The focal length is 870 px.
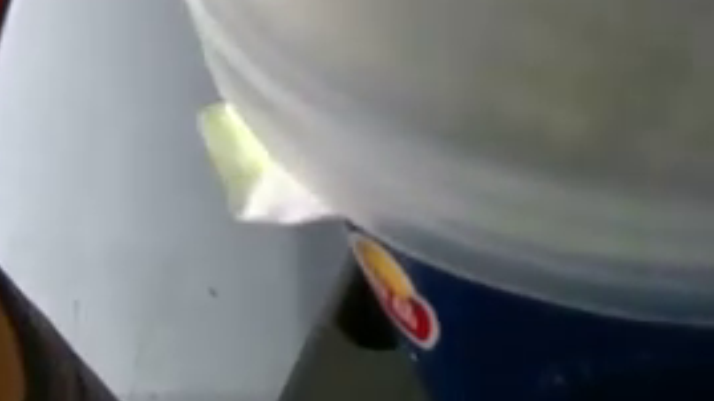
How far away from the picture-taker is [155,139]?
0.326 metres

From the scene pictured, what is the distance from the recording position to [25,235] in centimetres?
30.9

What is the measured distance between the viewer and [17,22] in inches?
14.53

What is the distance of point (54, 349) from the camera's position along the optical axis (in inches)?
8.45

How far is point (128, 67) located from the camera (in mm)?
347

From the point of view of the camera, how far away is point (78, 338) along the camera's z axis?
28.4cm

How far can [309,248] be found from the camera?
0.290 meters

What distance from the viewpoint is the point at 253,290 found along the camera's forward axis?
0.285 meters

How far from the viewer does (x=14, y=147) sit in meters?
0.332
